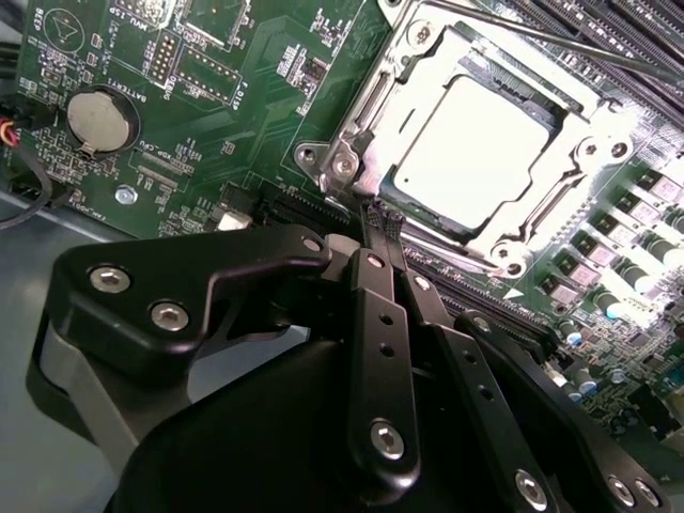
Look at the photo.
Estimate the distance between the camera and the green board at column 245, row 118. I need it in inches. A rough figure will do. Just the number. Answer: 6
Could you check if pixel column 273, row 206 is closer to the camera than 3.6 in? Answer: No
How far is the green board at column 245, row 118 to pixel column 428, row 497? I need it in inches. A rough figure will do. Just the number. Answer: 5
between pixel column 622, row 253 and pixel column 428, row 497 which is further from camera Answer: pixel column 622, row 253
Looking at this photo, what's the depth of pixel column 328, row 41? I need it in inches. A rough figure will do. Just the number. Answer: 5
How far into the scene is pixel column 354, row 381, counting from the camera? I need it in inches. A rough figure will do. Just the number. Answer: 3
